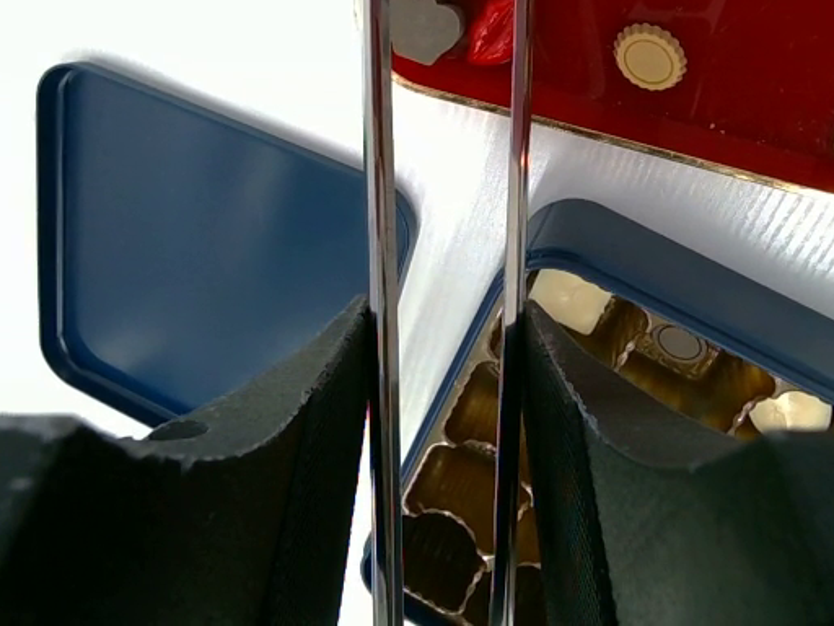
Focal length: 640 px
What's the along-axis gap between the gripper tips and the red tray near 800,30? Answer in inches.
Around 3.7in

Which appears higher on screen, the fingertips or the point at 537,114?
The point at 537,114

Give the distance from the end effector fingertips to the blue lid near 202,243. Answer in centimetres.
Around 19.4cm

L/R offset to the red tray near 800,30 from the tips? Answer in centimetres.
Right 11.0cm

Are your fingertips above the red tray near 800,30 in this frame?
No

